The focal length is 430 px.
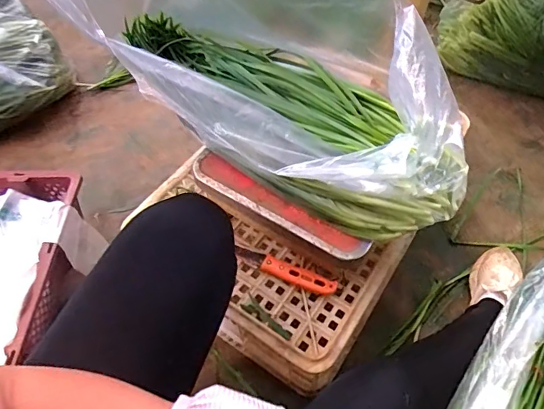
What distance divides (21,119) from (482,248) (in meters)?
0.98

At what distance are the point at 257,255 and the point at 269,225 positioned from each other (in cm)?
6.9

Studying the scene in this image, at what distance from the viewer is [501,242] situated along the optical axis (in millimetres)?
824

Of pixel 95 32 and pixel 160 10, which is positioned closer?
pixel 95 32

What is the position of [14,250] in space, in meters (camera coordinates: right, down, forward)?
(-0.400, 0.067, 0.741)

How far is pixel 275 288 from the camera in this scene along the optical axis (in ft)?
2.13

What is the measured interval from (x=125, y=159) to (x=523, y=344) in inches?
31.97

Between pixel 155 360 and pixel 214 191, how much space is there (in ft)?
0.78

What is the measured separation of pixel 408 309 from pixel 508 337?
1.080 ft

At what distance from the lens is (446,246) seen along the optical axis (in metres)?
0.86

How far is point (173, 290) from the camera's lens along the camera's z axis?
50.0 cm

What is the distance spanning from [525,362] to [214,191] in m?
0.44

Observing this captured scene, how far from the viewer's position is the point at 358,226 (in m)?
0.57

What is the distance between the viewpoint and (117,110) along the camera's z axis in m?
1.01

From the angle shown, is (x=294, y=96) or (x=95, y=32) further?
(x=294, y=96)

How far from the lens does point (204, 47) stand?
2.137 ft

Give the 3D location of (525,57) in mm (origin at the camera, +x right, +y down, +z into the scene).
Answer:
(591, -342, 917)

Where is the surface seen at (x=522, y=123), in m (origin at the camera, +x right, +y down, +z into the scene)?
(0.618, -0.199, 0.985)

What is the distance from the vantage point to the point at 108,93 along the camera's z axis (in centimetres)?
104.4

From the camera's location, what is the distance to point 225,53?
641 mm

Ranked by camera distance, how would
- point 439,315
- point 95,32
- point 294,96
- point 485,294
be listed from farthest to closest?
point 439,315
point 485,294
point 294,96
point 95,32

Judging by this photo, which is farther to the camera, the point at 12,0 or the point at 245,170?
the point at 12,0

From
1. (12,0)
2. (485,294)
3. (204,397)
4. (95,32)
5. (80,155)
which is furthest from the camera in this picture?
(12,0)
